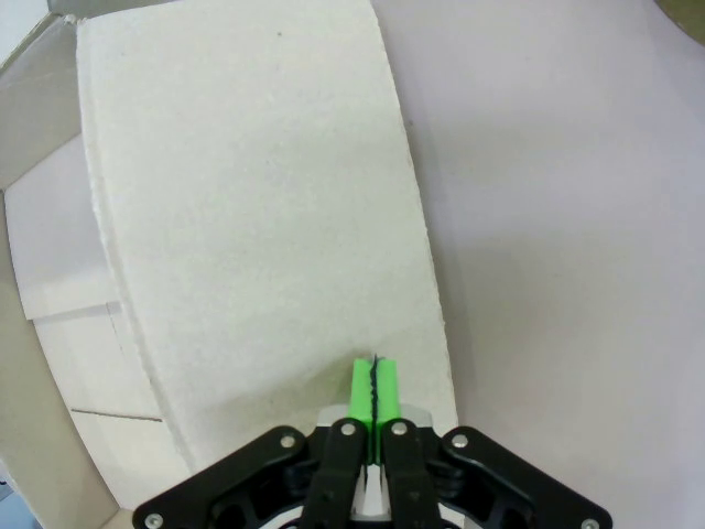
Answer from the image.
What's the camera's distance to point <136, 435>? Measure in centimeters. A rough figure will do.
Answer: Approx. 27 cm
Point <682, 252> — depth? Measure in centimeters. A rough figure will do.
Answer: Approx. 16 cm
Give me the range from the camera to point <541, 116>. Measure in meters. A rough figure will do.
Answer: Approx. 0.16 m
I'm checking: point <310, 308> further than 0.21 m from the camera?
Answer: No
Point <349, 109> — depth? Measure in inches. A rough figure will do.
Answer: Approx. 6 in
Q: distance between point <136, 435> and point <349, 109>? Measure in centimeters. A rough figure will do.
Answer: Approx. 29 cm
